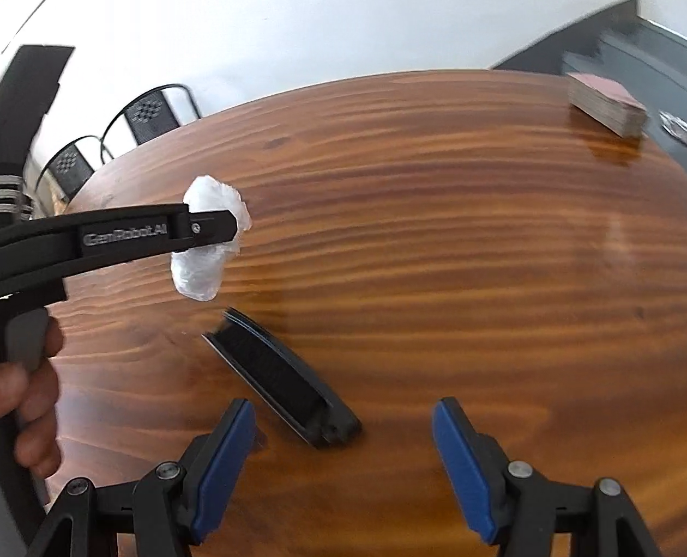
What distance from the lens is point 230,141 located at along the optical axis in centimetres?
39.5

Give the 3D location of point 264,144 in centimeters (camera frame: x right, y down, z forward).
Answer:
(-9.0, -15.7, 36.0)

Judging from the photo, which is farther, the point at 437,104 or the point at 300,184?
the point at 437,104

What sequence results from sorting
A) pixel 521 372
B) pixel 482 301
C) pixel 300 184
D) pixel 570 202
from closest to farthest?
1. pixel 521 372
2. pixel 482 301
3. pixel 570 202
4. pixel 300 184

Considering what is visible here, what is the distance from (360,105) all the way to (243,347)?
0.335 meters

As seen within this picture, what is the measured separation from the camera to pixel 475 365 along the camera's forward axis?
150 mm

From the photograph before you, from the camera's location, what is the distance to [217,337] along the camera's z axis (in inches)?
6.97

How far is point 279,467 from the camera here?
5.39 inches

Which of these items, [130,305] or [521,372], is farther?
[130,305]

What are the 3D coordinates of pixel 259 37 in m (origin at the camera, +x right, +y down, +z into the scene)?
(-0.409, -1.227, 1.325)

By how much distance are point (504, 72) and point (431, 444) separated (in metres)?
0.537

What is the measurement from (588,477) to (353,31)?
1.736 m

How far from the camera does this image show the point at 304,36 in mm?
1320

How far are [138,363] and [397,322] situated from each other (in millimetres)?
176

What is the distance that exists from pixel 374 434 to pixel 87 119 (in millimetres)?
2616

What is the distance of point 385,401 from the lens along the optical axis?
149 mm

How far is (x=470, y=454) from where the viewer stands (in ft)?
0.247

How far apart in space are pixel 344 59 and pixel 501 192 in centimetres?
156.1

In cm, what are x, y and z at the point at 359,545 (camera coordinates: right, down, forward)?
(0.7, 11.1, 10.7)

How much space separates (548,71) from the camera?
47.44 inches

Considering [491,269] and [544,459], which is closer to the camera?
[544,459]

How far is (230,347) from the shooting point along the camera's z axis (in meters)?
0.171

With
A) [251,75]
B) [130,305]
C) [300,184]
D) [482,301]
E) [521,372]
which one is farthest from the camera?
[251,75]
